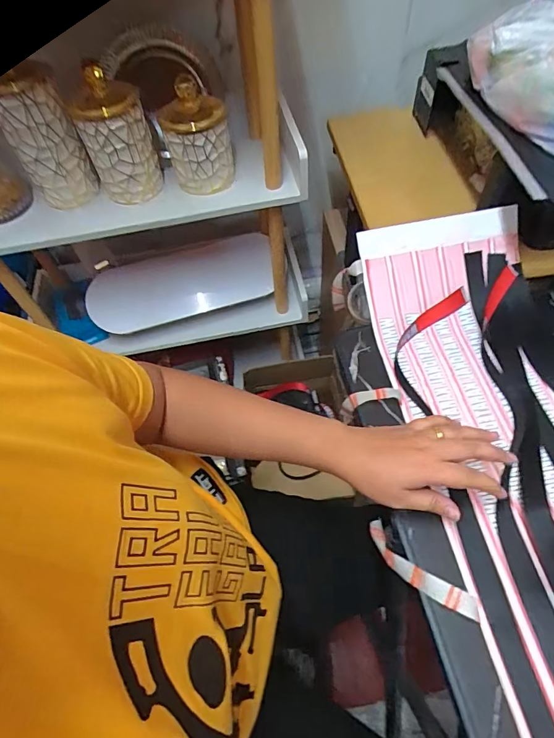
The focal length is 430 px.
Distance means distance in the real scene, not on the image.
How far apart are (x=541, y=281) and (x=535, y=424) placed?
0.723 ft

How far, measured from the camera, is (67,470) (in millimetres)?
233

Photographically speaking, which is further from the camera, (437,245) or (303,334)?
(303,334)

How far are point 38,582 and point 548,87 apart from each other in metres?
0.66

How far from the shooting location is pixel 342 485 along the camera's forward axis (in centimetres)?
91.5

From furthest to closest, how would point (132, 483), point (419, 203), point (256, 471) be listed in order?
point (256, 471)
point (419, 203)
point (132, 483)

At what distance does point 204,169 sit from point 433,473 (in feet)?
1.73

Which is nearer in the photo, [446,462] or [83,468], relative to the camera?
[83,468]

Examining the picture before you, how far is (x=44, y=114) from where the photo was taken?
553mm

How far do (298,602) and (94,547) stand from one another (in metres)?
0.53

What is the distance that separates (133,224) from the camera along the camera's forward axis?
2.242 ft

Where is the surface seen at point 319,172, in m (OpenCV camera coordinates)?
(0.088, -0.408, 0.887)

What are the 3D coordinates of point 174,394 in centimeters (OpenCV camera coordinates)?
(-10.5, 2.6, 43.6)

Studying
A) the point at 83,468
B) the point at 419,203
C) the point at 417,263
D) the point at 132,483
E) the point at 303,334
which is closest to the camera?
the point at 83,468

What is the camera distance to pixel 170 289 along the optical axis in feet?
3.67

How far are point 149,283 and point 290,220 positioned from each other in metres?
0.40

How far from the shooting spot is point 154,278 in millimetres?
1102

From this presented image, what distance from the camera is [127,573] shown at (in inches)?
9.79

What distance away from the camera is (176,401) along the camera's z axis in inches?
17.15

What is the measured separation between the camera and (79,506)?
23.3 cm

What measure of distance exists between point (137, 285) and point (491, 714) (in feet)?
3.54

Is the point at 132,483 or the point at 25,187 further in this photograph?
the point at 25,187

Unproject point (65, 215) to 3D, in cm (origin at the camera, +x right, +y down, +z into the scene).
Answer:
(-33.4, -24.3, 67.5)
